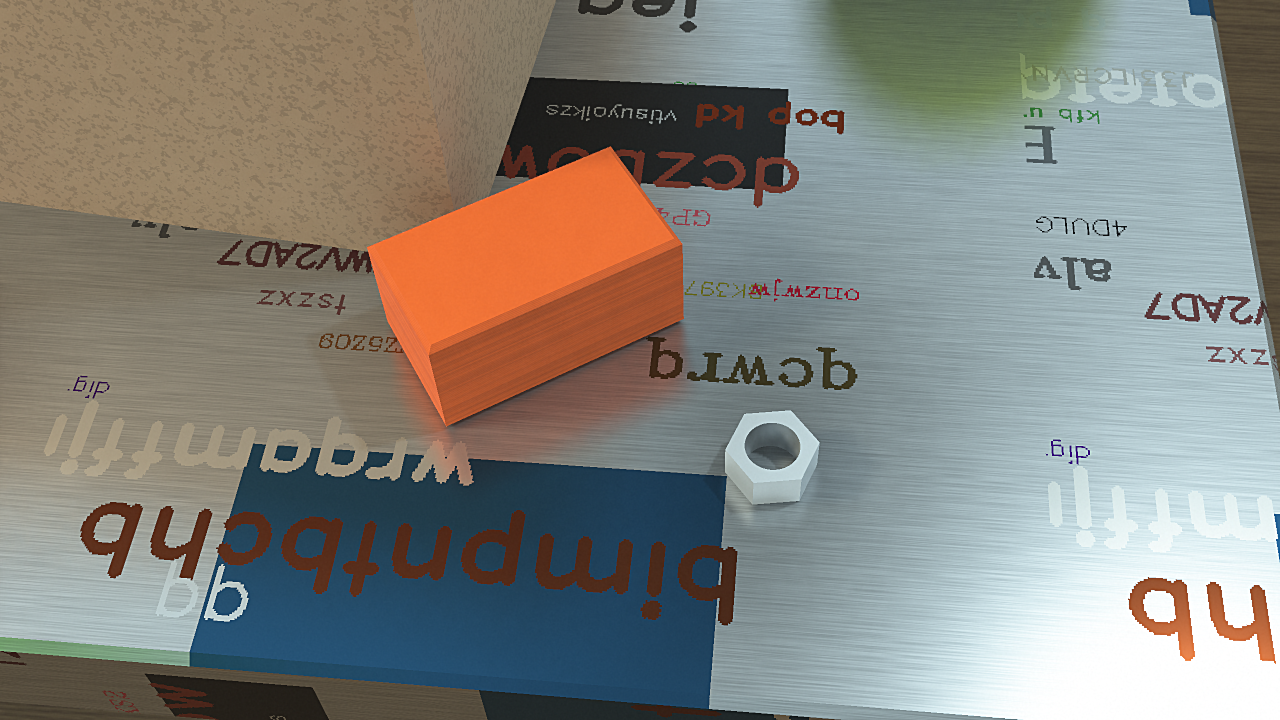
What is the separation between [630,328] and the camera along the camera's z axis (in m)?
0.32

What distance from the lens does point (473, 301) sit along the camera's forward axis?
0.968 feet

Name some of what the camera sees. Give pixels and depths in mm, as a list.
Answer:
- nut (776, 435): 302 mm

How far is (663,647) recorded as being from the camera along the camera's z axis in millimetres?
281

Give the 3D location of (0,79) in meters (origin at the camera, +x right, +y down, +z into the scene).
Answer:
(-0.134, -0.059, 0.316)

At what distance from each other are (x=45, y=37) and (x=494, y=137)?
9.7 cm

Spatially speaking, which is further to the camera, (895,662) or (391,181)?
(391,181)

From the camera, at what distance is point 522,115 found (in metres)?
0.36

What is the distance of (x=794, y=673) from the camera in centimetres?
27.7

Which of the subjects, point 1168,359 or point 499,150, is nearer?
point 1168,359

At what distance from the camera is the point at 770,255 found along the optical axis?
335 mm

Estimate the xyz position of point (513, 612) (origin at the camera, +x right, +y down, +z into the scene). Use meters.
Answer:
(-0.024, 0.048, 0.286)

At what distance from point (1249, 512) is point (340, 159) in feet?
0.64

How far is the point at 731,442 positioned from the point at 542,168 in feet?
0.30

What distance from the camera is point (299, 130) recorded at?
310mm

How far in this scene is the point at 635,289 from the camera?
30.7 centimetres

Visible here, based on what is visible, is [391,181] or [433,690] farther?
[391,181]

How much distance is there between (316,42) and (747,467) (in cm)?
11.6
